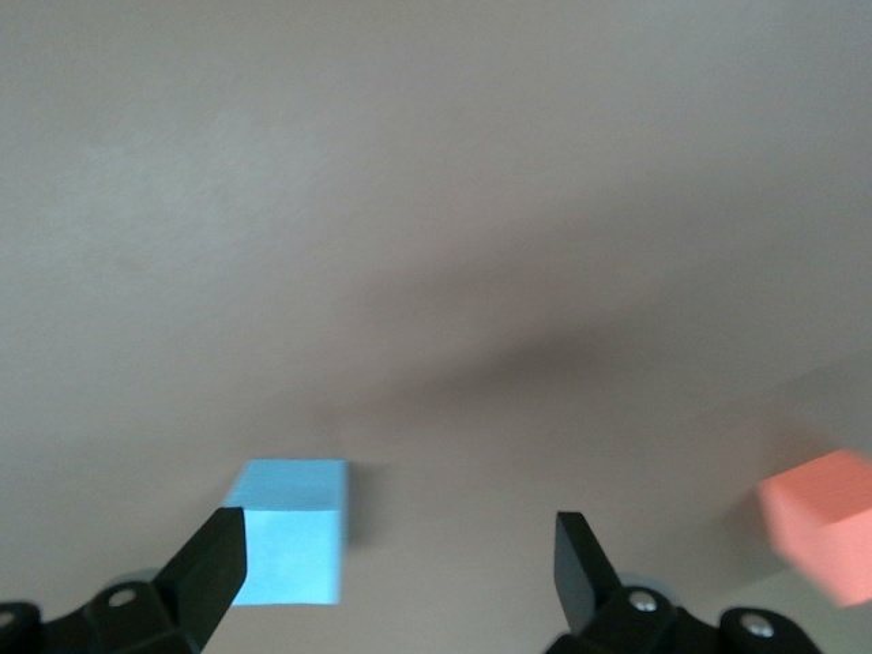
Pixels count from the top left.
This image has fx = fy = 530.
Would a coin placed midway between the blue block located at (292, 497) and the orange block located at (815, 503) be on the right of the orange block located at (815, 503) in the photo?
no
To widen the gap between the orange block located at (815, 503) and the blue block located at (292, 497) by moving only the orange block located at (815, 503), should it be shoved right or left in the image?
right
